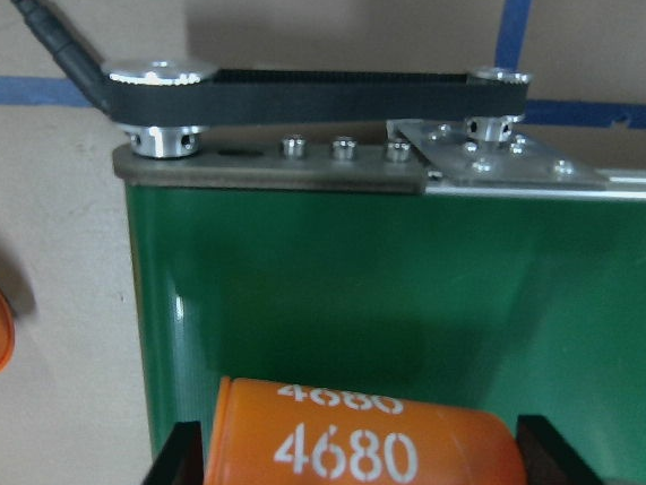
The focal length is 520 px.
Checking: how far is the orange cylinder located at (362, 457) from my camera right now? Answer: 12.8 centimetres.
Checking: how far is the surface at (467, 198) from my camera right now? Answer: 14.3 centimetres.
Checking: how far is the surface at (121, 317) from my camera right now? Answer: 23.0 centimetres.
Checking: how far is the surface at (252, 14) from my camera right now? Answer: 18.1 centimetres.
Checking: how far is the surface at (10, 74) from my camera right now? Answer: 18.1 centimetres.
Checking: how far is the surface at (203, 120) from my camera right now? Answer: 12.7 centimetres.
